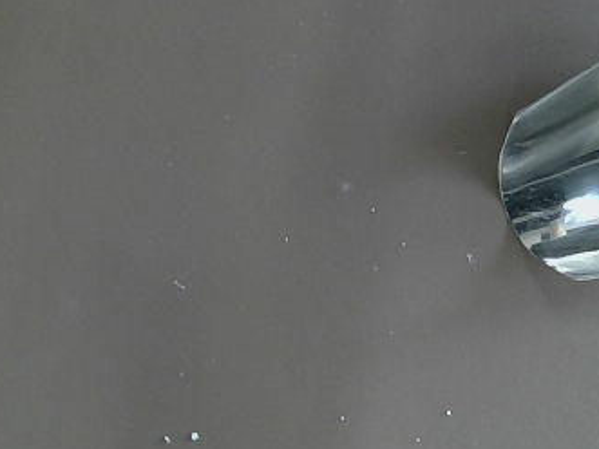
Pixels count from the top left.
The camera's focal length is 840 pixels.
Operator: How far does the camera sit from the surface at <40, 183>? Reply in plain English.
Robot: I'd estimate 36.1 cm.
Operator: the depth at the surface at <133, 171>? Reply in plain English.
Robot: The depth is 35.6 cm.
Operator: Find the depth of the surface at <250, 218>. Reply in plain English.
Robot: Its depth is about 34.9 cm.
